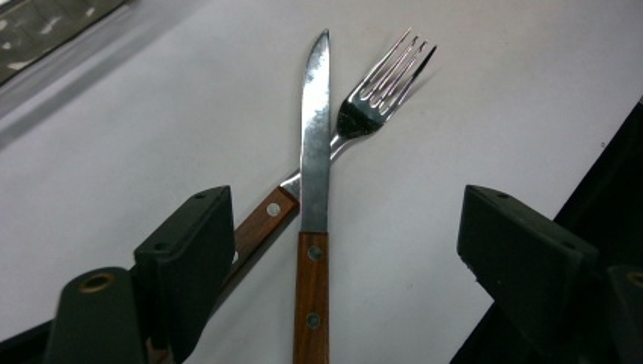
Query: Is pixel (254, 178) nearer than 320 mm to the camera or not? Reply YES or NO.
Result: YES
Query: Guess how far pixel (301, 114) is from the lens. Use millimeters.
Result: Roughly 170 mm from the viewpoint.
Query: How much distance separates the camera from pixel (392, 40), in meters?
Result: Close to 0.188 m.
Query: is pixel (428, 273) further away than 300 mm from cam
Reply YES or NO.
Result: NO
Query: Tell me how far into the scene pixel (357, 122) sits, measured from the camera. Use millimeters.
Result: Maybe 170 mm.
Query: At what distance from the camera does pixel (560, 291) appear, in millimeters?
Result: 64 mm or so.
